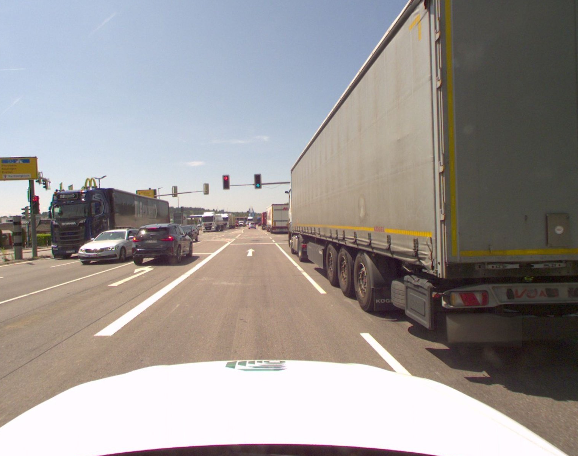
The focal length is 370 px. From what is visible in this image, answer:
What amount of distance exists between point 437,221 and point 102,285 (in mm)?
8184

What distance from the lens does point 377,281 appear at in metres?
5.66

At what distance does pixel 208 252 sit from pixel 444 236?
56.1 feet

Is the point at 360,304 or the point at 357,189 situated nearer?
the point at 357,189

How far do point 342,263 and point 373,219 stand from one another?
2518 mm

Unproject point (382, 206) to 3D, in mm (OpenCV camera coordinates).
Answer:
(1251, -291, 5144)

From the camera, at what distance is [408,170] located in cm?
433

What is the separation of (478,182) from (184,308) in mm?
5367

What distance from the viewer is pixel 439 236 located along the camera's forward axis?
3760mm

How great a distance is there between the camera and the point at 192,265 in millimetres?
13580

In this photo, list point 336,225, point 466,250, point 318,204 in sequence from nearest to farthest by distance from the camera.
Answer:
1. point 466,250
2. point 336,225
3. point 318,204

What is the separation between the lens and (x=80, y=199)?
771 inches

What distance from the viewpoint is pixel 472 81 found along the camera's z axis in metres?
3.20

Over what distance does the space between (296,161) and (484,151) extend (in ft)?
38.8

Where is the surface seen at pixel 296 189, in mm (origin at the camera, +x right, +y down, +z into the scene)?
(245, -1560, 15170)

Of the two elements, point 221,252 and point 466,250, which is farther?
point 221,252

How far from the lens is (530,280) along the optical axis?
578 cm

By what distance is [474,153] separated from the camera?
3.20 meters

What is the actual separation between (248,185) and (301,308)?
2780 centimetres

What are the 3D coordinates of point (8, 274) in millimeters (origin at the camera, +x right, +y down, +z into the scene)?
(-10535, 1743, 12807)

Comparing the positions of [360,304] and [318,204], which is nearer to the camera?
[360,304]

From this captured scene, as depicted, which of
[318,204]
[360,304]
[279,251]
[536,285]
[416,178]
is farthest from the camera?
[279,251]

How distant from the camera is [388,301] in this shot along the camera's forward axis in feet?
18.1
